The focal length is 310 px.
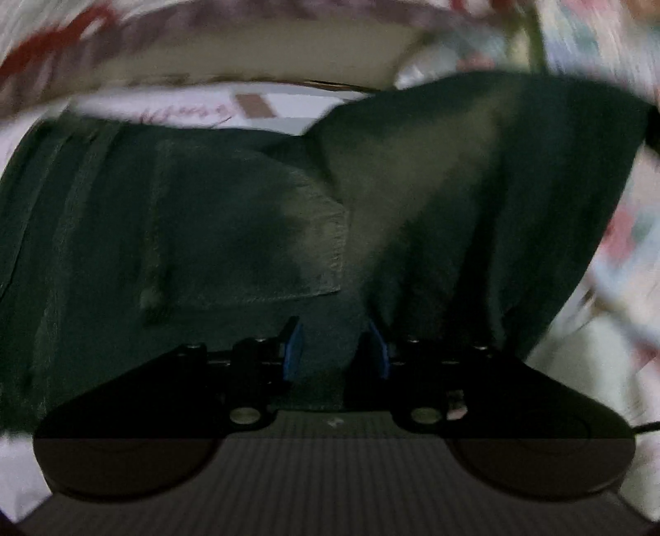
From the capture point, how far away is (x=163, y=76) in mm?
265

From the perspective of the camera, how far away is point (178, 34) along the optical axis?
225 millimetres

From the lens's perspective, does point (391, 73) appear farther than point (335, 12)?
Yes

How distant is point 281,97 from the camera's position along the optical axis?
345 millimetres

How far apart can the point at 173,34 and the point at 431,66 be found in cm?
35.1

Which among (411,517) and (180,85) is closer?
(411,517)

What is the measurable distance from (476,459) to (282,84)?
1.377ft

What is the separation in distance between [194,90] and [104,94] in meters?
0.114

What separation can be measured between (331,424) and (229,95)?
1.197ft

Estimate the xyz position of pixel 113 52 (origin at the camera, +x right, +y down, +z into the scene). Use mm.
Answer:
(-235, -224, 201)

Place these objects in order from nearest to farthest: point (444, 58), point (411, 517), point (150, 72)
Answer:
point (411, 517) < point (150, 72) < point (444, 58)

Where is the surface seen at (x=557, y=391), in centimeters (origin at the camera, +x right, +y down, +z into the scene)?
(5.9, 3.4, 6.2)

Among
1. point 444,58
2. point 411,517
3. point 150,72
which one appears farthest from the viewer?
point 444,58

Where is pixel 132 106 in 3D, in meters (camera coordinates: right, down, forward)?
(-0.219, -0.170, 0.247)

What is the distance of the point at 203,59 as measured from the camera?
0.270 m

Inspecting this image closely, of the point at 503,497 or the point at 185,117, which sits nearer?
the point at 503,497

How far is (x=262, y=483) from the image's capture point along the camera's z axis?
4.3 centimetres

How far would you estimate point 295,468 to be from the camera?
4.5 centimetres

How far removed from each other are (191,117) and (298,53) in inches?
6.01

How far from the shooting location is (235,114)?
29.4 cm

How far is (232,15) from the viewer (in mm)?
232

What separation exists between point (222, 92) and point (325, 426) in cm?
36.9

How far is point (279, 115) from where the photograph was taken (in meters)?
0.317
